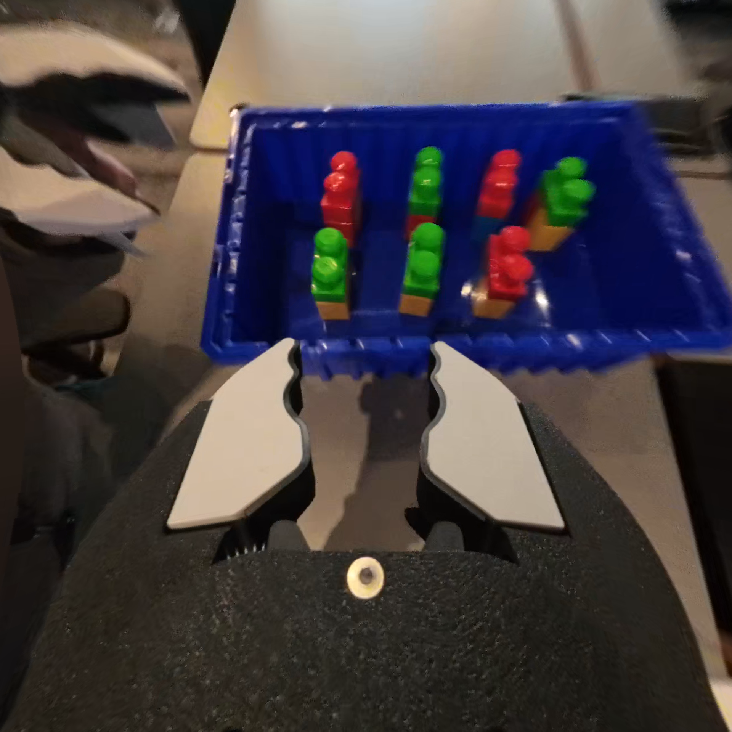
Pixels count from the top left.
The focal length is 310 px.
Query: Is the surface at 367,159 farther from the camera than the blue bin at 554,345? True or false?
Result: True.
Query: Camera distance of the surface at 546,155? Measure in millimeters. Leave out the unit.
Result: 356
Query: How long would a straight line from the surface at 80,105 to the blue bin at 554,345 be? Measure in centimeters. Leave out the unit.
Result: 31.7
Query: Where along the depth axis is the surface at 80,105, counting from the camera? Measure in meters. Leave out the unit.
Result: 0.153
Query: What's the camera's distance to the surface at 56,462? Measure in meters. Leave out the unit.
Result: 0.278
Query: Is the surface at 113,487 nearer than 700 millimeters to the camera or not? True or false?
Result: True.
